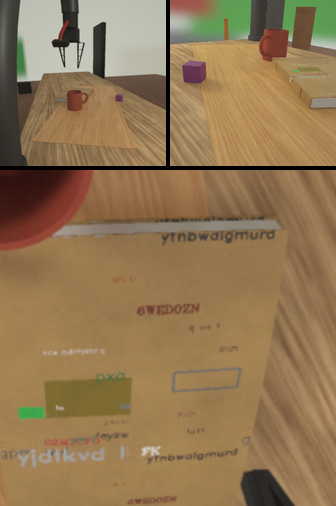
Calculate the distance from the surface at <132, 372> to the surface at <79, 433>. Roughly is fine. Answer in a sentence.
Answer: The 3D distance between the surface at <132, 372> and the surface at <79, 433> comes to 0.05 metres.
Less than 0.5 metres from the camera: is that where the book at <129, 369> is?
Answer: yes
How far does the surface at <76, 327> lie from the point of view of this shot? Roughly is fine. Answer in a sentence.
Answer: The scene depth at the surface at <76, 327> is 0.31 metres.
